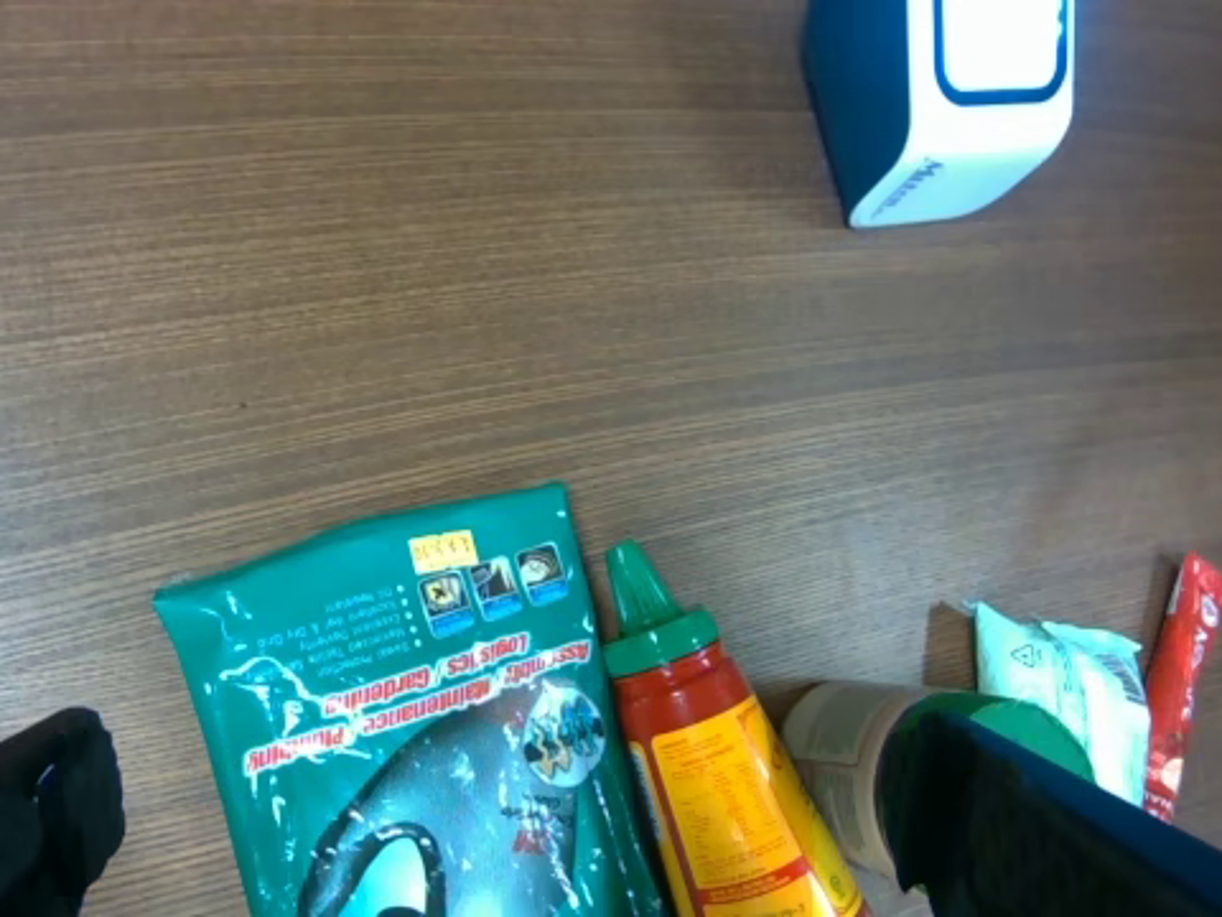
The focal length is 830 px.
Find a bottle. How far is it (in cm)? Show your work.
Position in the image: (742, 831)
Opposite edges: (641, 783), (765, 718)
Apparent span = √((765 - 641)² + (783 - 718)²) = 140 px
Actual span ≈ 4.6 cm
Depth = focal length × actual span / apparent span = 830 × 4.6 / 140 = 27.3 cm
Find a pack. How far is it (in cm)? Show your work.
Position in the image: (390, 653)
Opposite edges: (220, 784), (607, 694)
Apparent span = √((607 - 220)² + (784 - 694)²) = 397 px
Actual span ≈ 12.6 cm
Depth = focal length × actual span / apparent span = 830 × 12.6 / 397 = 26.3 cm
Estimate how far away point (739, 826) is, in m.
0.256
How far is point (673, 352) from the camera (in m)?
0.336
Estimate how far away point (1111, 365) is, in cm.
40.8
